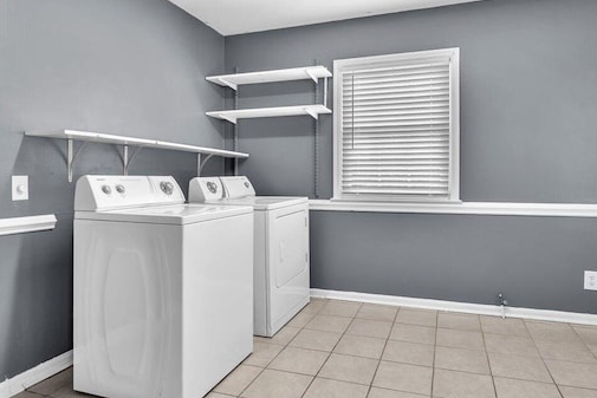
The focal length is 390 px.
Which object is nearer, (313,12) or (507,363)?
(507,363)

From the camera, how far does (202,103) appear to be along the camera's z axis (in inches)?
128

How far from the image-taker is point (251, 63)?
344 cm

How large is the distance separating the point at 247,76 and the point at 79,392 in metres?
2.35

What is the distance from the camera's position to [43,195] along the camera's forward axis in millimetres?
2030

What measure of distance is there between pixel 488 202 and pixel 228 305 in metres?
1.98

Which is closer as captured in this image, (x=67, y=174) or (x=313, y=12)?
(x=67, y=174)

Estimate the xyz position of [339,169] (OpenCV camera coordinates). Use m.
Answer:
(0.34, -0.24, 3.16)

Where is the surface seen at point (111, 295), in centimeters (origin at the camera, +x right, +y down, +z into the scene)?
(-85, 44, 182)

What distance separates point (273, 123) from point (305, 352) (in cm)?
192

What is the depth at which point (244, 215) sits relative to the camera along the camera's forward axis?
85.2 inches

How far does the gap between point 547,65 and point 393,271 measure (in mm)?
1855

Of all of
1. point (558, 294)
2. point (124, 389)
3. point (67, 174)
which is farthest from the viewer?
point (558, 294)

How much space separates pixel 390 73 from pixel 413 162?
2.38 feet

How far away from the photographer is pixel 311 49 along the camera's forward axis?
323 cm

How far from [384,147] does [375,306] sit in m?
1.26

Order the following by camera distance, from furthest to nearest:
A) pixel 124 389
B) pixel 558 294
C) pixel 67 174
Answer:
pixel 558 294
pixel 67 174
pixel 124 389

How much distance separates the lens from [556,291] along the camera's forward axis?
8.72ft

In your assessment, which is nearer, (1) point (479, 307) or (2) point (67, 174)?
(2) point (67, 174)

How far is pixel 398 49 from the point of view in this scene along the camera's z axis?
9.78 feet

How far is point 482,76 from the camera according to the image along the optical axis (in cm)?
275

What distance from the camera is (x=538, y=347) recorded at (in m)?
2.27

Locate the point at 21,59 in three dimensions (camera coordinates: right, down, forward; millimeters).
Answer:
(-1325, -672, 1905)
